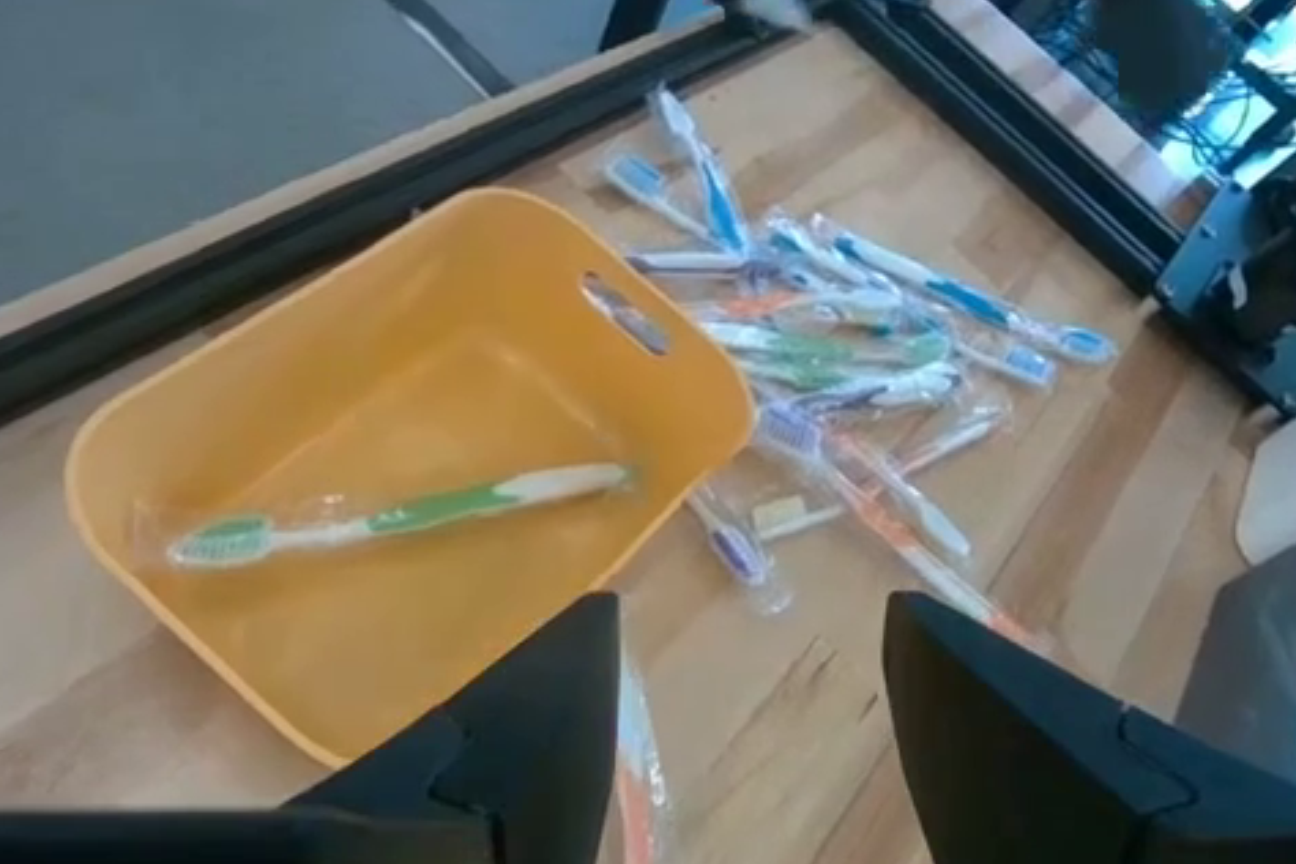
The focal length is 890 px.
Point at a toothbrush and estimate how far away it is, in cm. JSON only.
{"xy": [239, 540], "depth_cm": 29.7}
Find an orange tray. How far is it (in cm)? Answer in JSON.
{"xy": [441, 373], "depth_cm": 38.7}
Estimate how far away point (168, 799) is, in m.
0.280
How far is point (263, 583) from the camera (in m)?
0.319
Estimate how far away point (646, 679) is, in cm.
35.6
